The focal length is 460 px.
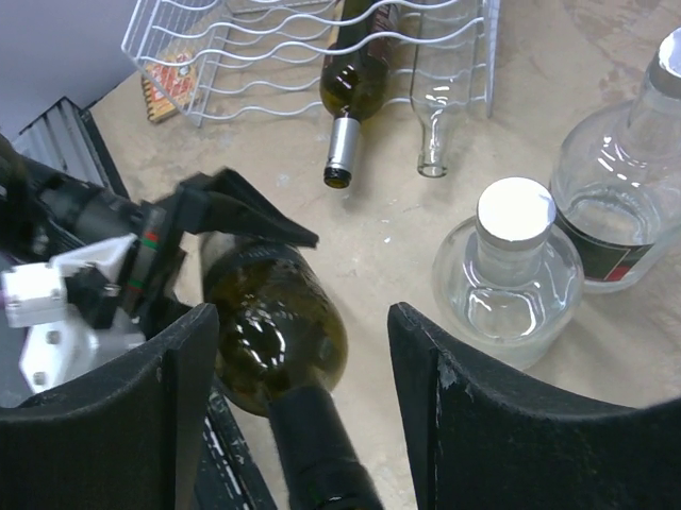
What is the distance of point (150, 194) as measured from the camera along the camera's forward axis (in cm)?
59.2

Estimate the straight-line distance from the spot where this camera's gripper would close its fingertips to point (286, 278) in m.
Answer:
0.086

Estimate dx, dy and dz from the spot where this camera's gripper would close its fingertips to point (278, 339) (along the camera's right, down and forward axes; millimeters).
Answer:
(-15, 20, 55)

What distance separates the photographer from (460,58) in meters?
0.478

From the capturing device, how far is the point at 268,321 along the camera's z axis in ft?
0.679

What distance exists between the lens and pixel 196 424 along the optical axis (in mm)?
117

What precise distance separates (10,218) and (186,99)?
454 mm

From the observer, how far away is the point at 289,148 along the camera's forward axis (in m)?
0.556

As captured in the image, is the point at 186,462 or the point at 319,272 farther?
the point at 319,272

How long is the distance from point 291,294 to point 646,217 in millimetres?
222

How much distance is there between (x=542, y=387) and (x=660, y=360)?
0.374 metres

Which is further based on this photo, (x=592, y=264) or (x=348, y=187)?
(x=348, y=187)

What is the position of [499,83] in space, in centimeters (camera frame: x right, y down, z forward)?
(16.9, -18.4, 50.9)

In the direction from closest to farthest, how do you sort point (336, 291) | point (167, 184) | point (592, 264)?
point (592, 264), point (336, 291), point (167, 184)

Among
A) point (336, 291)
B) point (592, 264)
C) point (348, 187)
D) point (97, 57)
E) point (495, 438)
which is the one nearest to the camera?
point (495, 438)

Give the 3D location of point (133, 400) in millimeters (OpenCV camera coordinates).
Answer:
(-35, 24, 75)

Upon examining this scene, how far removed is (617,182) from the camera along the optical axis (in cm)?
29.0

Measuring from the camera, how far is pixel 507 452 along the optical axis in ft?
0.212

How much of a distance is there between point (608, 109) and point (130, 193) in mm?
543

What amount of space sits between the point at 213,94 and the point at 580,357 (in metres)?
0.535

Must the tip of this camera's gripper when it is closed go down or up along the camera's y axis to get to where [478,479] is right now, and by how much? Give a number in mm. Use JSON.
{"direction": "down", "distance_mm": 19}

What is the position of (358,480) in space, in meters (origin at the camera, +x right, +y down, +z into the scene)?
(0.006, 0.074, 0.150)

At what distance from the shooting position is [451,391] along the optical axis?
8.8cm

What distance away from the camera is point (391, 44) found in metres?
0.500

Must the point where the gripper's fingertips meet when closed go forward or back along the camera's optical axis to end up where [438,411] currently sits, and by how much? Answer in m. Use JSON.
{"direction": "back", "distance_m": 0.053}

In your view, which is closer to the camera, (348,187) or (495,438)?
(495,438)

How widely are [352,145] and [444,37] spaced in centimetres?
14.3
